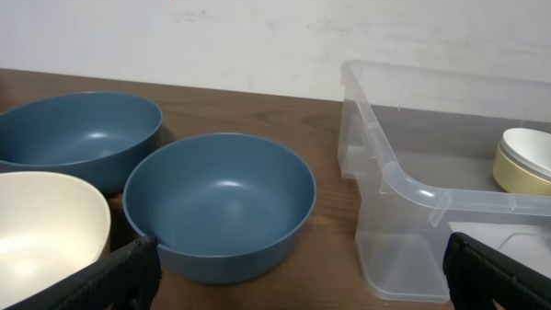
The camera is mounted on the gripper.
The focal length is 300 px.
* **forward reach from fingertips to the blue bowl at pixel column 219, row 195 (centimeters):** 21.0
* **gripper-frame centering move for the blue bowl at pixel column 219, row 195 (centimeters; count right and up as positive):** -8.9, -13.0
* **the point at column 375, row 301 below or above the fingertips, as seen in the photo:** below
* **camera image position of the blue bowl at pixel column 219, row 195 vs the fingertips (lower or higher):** higher
